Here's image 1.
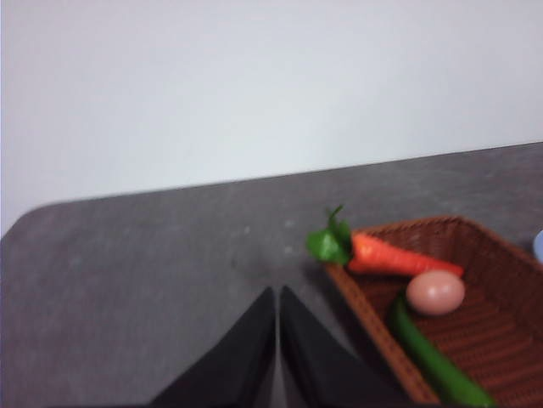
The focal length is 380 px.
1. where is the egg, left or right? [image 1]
right
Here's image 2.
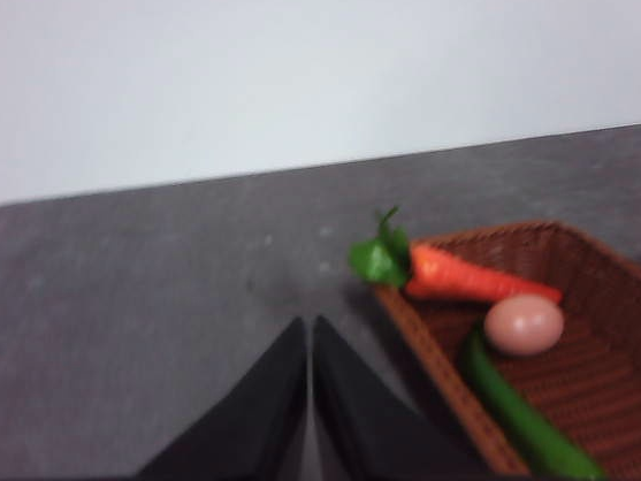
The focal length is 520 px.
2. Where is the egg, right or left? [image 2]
right
